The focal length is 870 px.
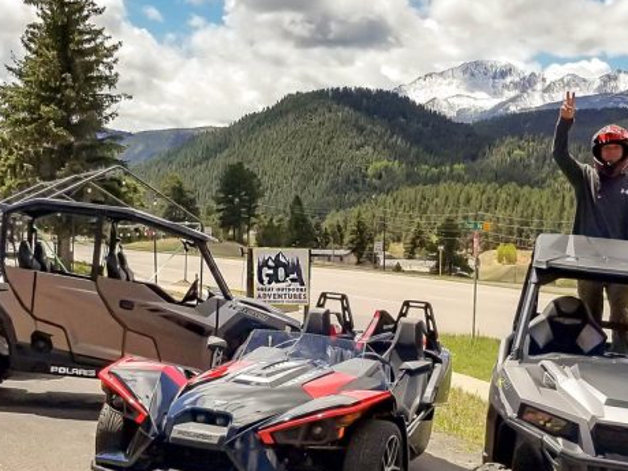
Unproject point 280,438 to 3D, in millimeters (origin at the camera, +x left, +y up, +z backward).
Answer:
(192, -1167, -5030)

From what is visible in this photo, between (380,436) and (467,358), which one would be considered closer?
(380,436)

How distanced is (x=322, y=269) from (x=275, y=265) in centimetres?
5054

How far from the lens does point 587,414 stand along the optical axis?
14.5ft

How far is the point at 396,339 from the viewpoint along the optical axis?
728 cm

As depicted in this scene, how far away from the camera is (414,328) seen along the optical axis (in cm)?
738

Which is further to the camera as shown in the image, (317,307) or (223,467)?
(317,307)

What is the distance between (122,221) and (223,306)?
135 centimetres

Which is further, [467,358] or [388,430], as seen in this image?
[467,358]

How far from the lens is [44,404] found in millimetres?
8897

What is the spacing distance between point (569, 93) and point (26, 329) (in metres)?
5.49

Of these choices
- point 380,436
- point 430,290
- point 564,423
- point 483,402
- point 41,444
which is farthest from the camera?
point 430,290

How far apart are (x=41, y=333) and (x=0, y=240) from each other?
103cm

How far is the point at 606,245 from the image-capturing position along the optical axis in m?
5.97

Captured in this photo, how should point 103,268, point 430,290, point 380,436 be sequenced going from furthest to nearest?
point 430,290 → point 103,268 → point 380,436

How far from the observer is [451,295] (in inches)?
1611

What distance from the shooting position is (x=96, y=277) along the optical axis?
8.71 m

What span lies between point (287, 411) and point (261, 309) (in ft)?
13.6

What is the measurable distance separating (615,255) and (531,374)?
123cm

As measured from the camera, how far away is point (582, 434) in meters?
4.34

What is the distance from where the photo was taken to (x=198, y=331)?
8.69 metres

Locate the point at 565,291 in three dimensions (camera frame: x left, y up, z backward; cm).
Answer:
(-213, -47, -741)

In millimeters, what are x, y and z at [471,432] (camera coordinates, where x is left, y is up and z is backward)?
(-1633, -2036, -9093)
